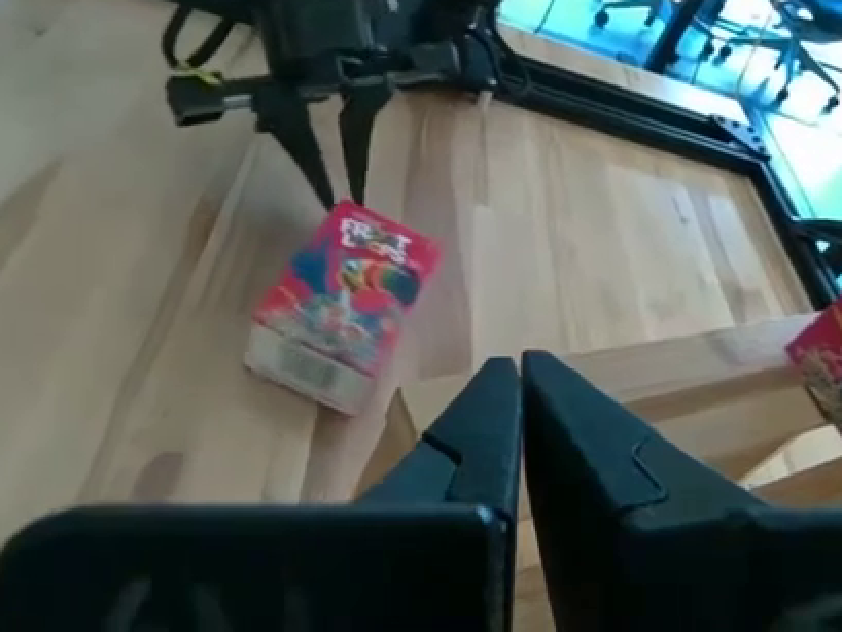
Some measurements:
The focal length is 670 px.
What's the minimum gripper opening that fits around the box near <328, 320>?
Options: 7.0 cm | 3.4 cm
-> 7.0 cm
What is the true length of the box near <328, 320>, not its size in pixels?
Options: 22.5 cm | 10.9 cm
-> 10.9 cm
